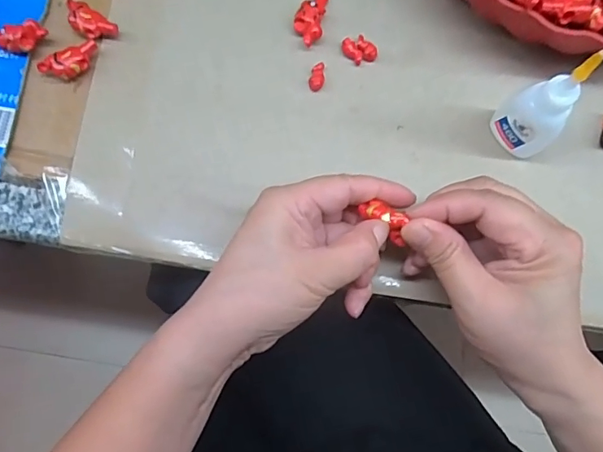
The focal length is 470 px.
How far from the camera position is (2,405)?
1.02 metres

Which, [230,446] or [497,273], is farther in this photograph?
[230,446]

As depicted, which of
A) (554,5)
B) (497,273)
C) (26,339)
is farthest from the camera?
(26,339)

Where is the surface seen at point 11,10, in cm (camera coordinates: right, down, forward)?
(-19.5, -14.4, 31.4)

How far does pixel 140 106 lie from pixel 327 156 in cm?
12.5

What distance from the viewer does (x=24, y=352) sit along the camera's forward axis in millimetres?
1025

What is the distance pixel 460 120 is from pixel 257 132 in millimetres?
126

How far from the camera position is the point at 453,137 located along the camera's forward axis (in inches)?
12.02

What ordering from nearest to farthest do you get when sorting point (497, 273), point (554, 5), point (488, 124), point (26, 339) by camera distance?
point (497, 273) → point (554, 5) → point (488, 124) → point (26, 339)

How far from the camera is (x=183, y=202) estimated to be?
0.29 meters

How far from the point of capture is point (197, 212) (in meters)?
0.29

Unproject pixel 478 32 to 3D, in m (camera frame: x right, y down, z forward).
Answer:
(0.113, -0.123, 0.319)

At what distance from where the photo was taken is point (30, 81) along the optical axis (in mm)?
304

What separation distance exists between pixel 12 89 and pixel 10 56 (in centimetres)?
2.3

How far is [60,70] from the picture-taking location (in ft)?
0.97

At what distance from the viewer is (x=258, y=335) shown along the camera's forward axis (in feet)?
0.77

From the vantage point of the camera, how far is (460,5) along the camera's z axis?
1.065 ft

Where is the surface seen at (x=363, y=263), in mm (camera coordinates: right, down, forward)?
(29, 18, 230)

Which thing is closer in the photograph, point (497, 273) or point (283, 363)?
point (497, 273)

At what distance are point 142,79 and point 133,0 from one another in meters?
0.06

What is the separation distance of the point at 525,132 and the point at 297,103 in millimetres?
134

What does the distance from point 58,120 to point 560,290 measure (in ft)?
0.99

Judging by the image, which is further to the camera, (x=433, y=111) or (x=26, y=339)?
(x=26, y=339)
